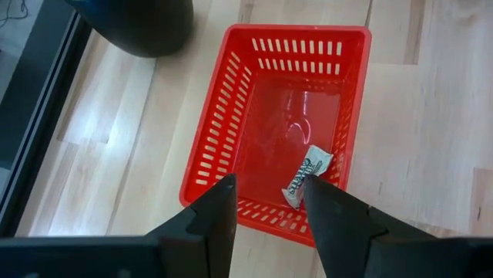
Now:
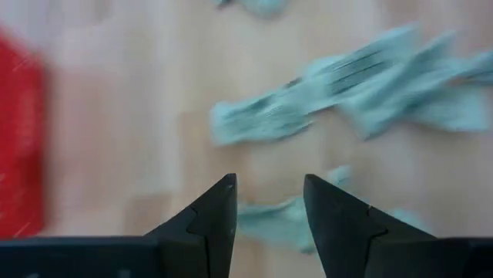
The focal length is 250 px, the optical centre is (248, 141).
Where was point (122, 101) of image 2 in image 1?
[420, 138]
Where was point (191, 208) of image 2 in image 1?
on the gripper
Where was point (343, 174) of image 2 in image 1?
out of view
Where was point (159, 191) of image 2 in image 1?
[443, 226]
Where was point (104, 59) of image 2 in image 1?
[408, 97]
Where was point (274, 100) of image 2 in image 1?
out of view
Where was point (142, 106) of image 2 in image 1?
[441, 149]
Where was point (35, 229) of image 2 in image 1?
hidden
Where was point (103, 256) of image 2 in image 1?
on the gripper
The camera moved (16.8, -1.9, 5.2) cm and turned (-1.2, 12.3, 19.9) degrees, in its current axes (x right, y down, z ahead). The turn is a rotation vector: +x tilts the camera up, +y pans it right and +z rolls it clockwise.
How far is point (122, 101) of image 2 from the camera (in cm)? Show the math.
In image 1: (420, 138)
Lens distortion: small
Corrected for the turn = (420, 138) rotated by (1.2, -12.3, -19.9) degrees = (341, 90)
Parallax in x = 341 − 122 = 219 px
Pixels from centre = 341 − 248 = 93 px
Depth = (focal length × move right − pixels from centre × move ahead) ÷ parallax = (250 × 16.8 − 93 × 5.2) ÷ 219 = (4200 − 483.6) ÷ 219 = 3716.4 ÷ 219 = 17.0 cm
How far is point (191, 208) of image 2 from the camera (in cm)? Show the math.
In image 1: it moves with the camera, so can't triangulate
Depth ≈ 7.2 cm
